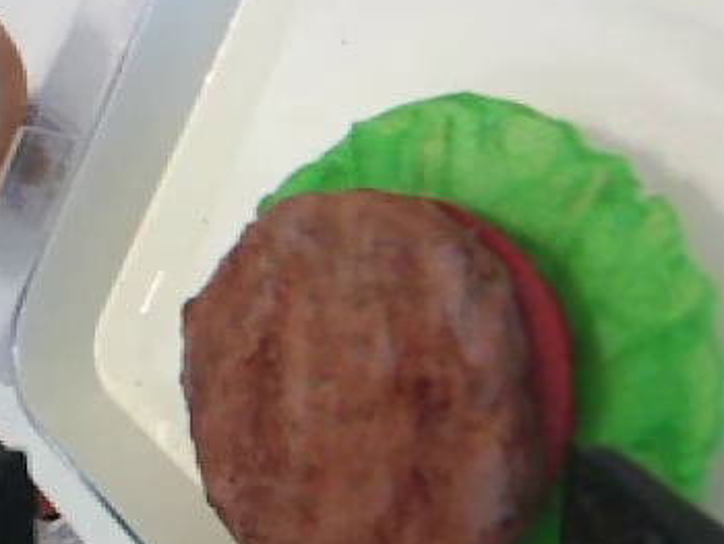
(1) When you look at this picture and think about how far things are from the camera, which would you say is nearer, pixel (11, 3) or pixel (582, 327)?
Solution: Pixel (582, 327).
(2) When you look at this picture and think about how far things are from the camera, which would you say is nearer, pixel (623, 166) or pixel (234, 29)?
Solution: Pixel (623, 166).
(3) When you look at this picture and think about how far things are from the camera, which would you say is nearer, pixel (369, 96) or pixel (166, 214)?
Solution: Pixel (369, 96).
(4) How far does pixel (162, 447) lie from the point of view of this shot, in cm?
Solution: 29.8 cm.
